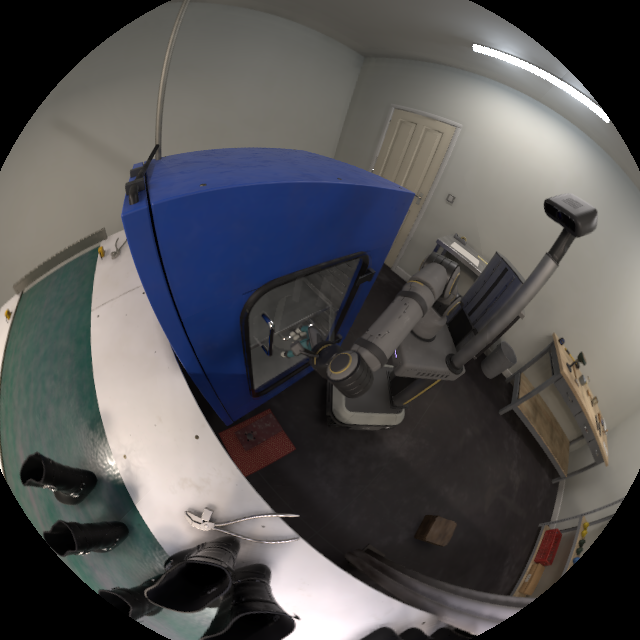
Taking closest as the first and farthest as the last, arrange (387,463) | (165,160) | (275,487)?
(165,160) < (275,487) < (387,463)

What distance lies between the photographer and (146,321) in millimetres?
499

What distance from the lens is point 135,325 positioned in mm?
478

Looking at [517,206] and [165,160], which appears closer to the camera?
[165,160]

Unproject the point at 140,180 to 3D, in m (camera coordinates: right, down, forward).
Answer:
(-0.290, -0.225, 0.201)

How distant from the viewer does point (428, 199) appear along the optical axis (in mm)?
1860

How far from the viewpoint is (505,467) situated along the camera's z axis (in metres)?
1.099

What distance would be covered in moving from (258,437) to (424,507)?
120.8 cm

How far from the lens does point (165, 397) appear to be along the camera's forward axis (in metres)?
0.391

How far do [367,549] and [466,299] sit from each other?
1.436m

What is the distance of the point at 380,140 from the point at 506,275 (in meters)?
2.419

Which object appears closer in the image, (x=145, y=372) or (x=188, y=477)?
(x=188, y=477)

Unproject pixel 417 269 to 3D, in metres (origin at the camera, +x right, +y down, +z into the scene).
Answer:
(1.194, -0.619, 2.370)

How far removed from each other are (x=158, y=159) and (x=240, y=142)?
170.9 cm

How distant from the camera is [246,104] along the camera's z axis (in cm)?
122.3

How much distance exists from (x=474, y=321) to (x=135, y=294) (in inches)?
48.84

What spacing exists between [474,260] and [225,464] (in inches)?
82.58

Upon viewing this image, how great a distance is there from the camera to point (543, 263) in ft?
1.044

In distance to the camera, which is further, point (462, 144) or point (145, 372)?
point (462, 144)

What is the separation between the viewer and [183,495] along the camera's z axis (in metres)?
0.265

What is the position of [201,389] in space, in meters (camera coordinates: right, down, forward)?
(-0.366, 0.215, 0.564)

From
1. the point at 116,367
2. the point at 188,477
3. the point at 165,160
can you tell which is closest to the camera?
the point at 188,477

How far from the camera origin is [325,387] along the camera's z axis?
4.568 feet
